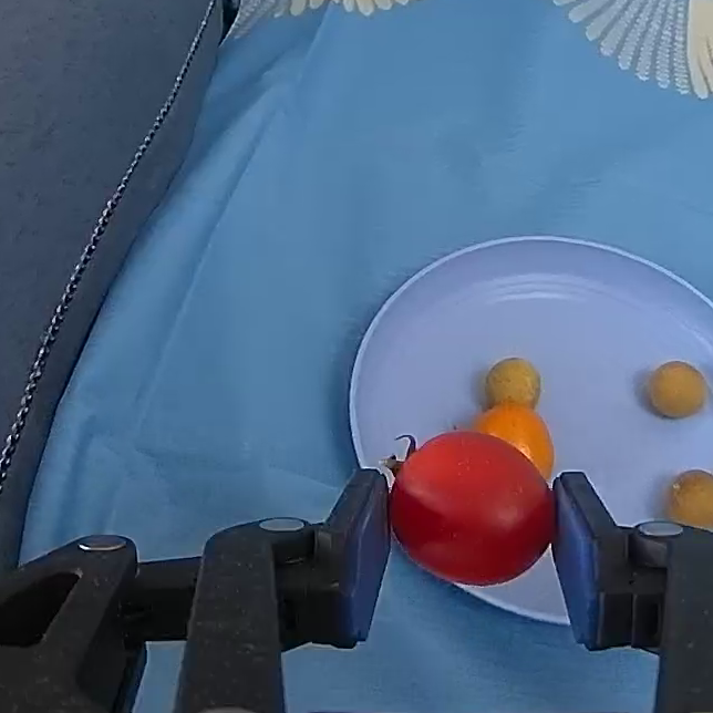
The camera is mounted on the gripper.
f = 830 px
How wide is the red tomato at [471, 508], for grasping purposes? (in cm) Approximately 2.7 cm
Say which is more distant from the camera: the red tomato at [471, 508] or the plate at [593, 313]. The plate
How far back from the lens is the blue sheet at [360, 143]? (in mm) Approximately 457 mm
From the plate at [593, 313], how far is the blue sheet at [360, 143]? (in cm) Approximately 16.5 cm
